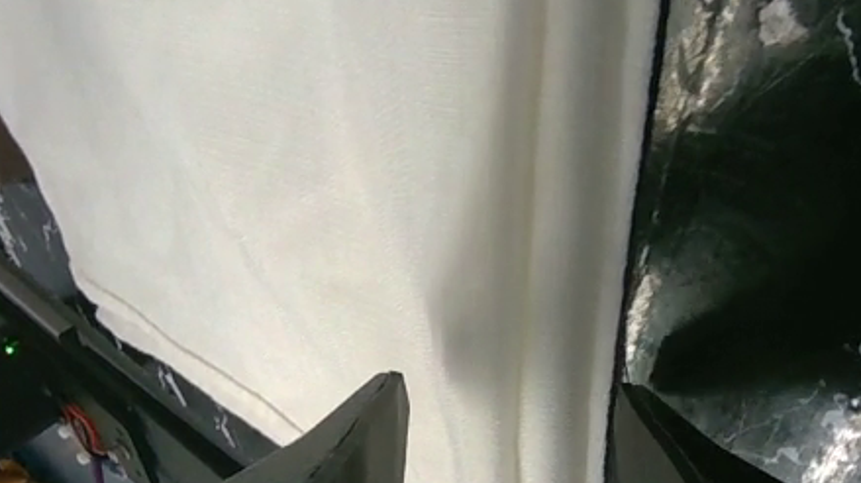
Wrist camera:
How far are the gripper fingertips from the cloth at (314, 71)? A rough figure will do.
74 millimeters
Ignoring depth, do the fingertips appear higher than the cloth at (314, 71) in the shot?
no
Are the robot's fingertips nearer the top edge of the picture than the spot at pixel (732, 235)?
no
